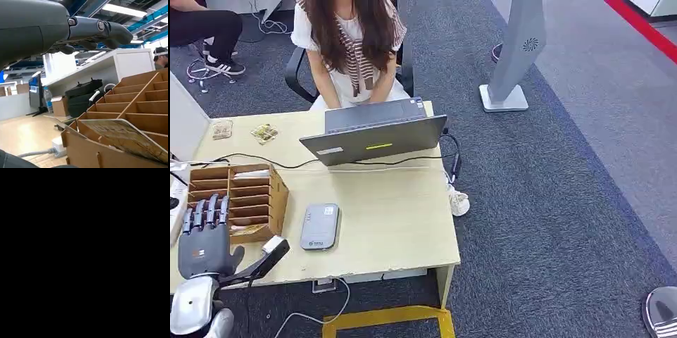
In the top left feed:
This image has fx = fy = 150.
Looking through the camera, the card at pixel (123, 138) is about 9.9cm away.
The range from the camera to pixel (133, 63) is 54.3cm.
The offset in depth of pixel (136, 147) relative to pixel (126, 124) is 2.6cm.
The distance from the camera to pixel (137, 139) is 8.7cm.
Of pixel (129, 151) and pixel (154, 125), nearest the camera position is pixel (129, 151).
The distance from the camera to pixel (65, 135) is 24.3cm.
The distance of pixel (137, 139) from the card at pixel (123, 138) is about 1.3cm.
